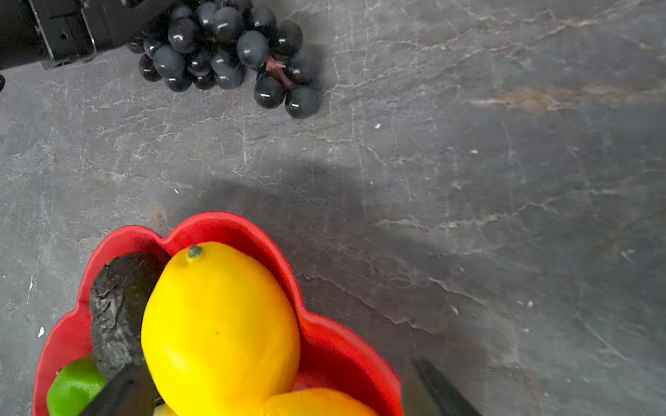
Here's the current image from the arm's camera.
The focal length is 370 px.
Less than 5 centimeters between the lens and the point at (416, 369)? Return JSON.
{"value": false}
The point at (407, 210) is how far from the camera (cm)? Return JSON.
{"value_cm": 18.7}
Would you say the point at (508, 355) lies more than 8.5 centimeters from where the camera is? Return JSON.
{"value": true}
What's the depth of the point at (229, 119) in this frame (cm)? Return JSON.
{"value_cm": 23.7}
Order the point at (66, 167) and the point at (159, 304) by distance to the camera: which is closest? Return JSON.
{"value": "point at (159, 304)"}
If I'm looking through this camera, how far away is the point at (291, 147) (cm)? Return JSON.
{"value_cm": 21.5}
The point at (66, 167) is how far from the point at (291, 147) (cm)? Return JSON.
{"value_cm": 25.3}
